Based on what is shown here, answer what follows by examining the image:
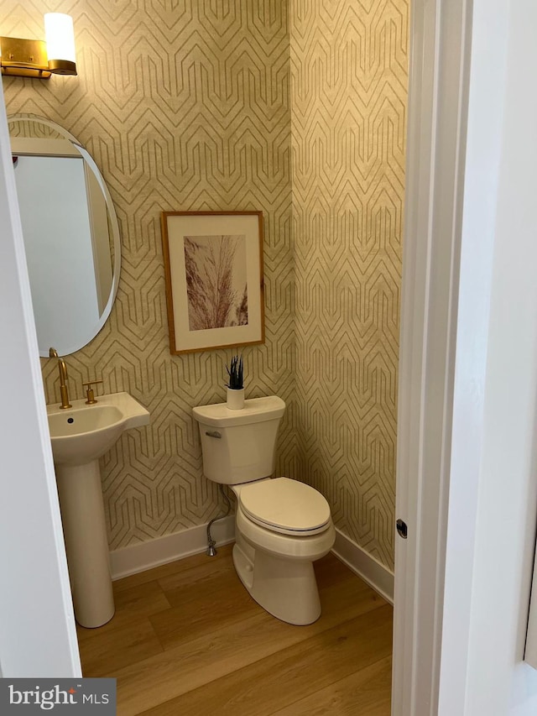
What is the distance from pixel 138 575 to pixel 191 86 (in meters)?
2.20

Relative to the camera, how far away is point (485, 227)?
1065mm

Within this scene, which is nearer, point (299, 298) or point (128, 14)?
point (128, 14)

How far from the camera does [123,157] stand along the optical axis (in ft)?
7.38

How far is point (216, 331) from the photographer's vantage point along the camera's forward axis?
2.58 metres

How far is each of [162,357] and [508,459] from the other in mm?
1615

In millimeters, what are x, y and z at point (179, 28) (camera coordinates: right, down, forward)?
(-370, -1360, 2258)

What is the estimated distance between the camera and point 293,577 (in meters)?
2.17

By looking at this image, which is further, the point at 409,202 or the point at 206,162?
the point at 206,162

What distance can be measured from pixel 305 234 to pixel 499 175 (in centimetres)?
156

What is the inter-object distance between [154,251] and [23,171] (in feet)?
1.92

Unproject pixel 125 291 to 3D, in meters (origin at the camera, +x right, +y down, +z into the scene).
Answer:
(-0.61, -0.28, 2.35)

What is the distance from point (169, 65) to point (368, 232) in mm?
1086

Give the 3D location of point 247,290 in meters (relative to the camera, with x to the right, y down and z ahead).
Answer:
(-0.10, -0.32, 2.62)

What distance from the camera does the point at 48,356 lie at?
220 cm

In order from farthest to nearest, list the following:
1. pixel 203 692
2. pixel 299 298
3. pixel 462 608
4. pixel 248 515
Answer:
pixel 299 298, pixel 248 515, pixel 203 692, pixel 462 608

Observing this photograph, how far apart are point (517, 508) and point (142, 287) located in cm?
171

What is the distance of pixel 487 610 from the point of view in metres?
1.31

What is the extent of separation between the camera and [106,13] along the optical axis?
2.11m

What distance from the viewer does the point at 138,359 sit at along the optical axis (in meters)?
2.42

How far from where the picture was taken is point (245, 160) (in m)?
2.52

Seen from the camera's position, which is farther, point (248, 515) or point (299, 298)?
point (299, 298)

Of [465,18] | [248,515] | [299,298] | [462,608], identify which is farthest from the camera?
[299,298]
